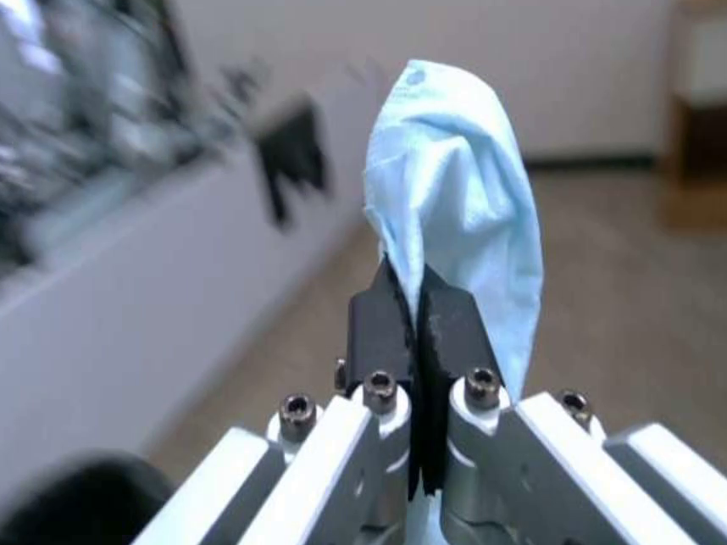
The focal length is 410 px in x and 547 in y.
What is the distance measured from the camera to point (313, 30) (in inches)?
71.91

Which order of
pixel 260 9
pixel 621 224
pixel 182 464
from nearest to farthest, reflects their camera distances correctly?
1. pixel 182 464
2. pixel 621 224
3. pixel 260 9

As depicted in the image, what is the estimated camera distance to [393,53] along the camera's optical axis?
65.97 inches

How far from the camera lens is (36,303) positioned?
810mm

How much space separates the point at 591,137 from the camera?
1414 mm

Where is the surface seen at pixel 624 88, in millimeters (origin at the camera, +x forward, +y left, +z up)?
(1308, -826, 437)

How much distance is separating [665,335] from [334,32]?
1.467m

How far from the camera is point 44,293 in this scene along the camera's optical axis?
2.691 ft

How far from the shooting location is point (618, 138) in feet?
4.493

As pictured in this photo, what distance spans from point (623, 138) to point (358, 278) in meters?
0.942

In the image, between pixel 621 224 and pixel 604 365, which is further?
pixel 621 224

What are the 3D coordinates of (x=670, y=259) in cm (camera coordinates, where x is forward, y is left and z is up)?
(107.0, -80.4, 2.5)

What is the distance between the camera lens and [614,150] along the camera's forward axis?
1395 millimetres

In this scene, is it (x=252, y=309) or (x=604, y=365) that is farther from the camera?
(x=252, y=309)

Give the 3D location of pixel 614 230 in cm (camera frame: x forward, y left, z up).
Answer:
(122.8, -75.2, 9.3)

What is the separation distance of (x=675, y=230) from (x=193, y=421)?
1.377 meters

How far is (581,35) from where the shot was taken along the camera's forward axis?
51.74 inches

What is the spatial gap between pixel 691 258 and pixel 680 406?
43.3 centimetres

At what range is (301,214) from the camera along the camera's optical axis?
134.7 centimetres

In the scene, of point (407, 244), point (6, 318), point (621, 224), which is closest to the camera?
point (407, 244)

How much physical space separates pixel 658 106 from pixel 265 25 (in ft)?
5.246

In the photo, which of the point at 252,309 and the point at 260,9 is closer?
the point at 252,309

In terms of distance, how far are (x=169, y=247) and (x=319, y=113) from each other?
60.5 centimetres
